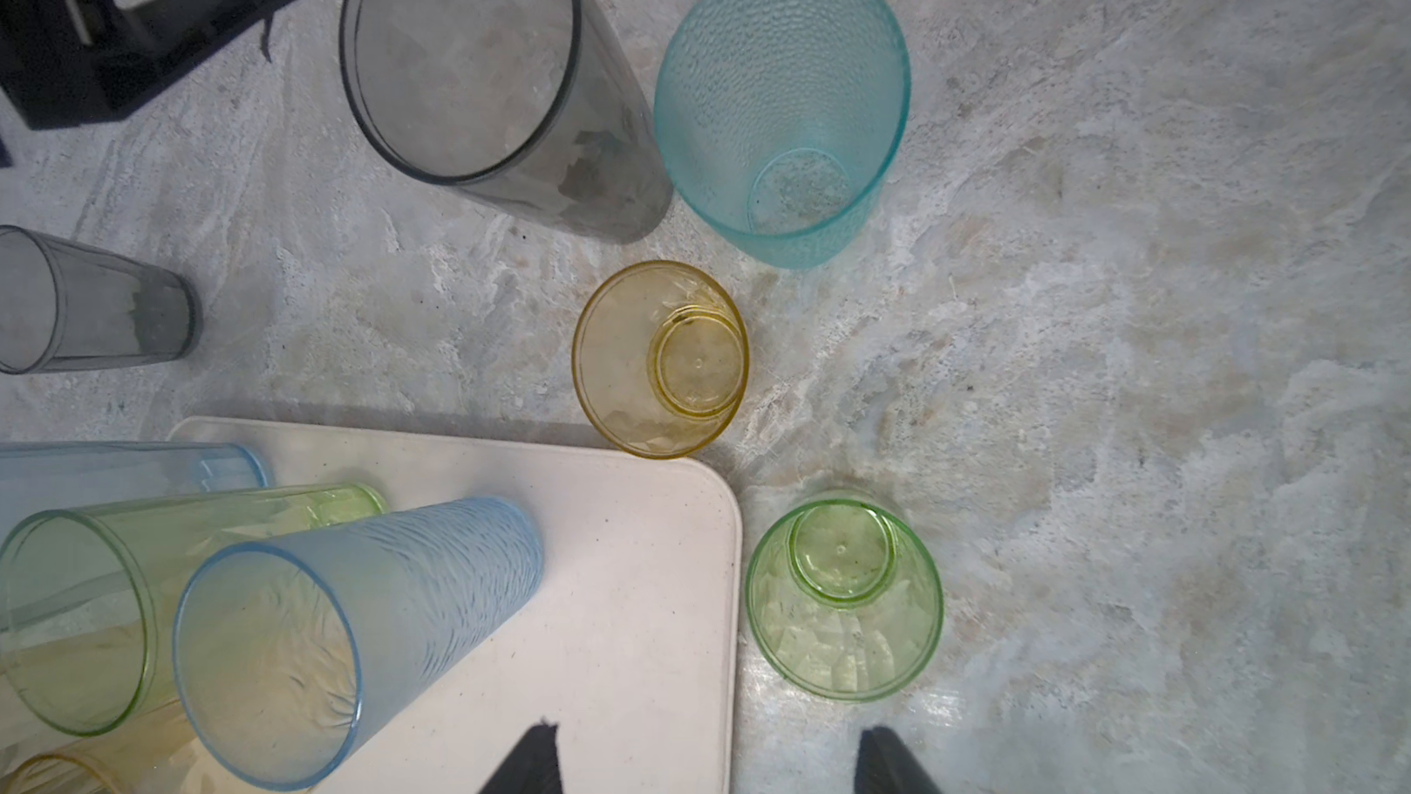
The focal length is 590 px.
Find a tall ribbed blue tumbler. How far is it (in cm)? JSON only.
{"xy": [296, 695], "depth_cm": 24.6}
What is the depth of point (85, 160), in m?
0.398
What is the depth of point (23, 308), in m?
0.304
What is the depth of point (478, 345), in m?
0.343
